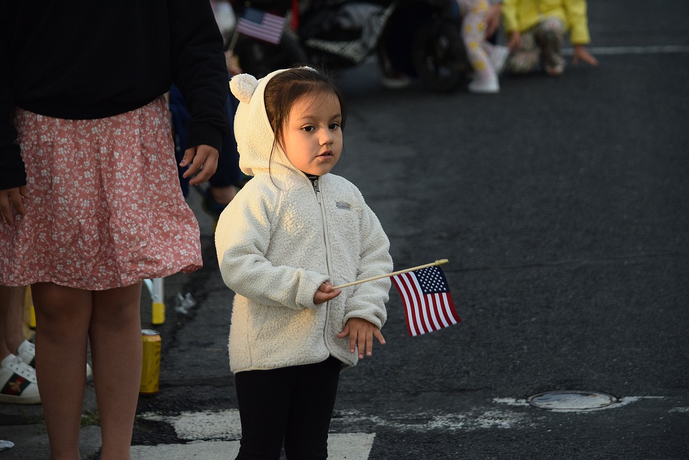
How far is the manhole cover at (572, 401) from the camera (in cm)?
746.5
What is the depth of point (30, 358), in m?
7.871
